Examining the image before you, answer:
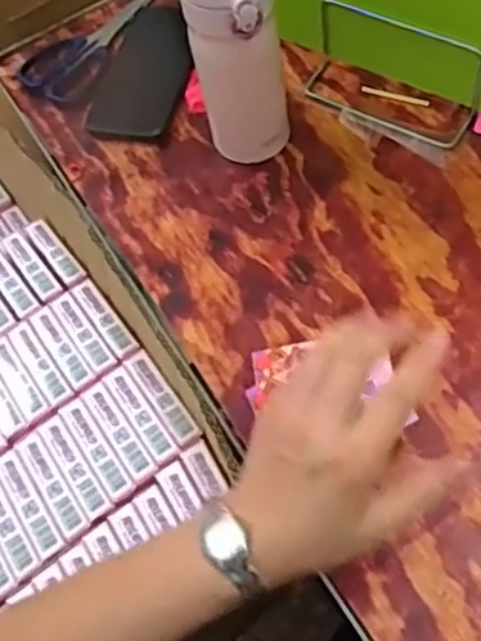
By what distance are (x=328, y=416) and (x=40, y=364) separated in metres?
0.337

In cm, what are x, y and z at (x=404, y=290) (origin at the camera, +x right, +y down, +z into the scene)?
(12.4, -2.3, 56.9)

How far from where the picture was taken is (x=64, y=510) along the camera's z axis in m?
0.585

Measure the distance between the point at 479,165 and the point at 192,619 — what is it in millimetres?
414

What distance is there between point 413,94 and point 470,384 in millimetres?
275

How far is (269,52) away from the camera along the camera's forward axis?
54.9 cm

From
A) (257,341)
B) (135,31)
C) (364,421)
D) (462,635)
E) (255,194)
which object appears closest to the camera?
(364,421)

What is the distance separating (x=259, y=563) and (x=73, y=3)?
0.611 m

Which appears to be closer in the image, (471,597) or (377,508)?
(377,508)

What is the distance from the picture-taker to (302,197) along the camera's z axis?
24.34 inches

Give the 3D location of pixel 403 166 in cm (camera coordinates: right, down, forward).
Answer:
(13.7, -13.0, 62.0)

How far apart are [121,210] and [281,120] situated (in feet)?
0.511

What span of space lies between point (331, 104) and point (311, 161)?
0.212 feet

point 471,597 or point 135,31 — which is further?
point 135,31

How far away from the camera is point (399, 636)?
0.471 m

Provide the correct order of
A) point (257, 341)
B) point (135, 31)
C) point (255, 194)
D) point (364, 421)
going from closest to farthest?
point (364, 421) → point (257, 341) → point (255, 194) → point (135, 31)

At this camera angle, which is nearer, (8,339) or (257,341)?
(257,341)

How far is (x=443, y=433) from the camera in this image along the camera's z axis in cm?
51.8

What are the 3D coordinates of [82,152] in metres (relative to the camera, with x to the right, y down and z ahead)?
(-0.143, -0.153, 0.675)

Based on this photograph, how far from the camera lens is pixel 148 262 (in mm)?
613

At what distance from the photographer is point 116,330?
650 millimetres

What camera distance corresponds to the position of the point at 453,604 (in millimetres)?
474

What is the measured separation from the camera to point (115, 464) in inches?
23.42
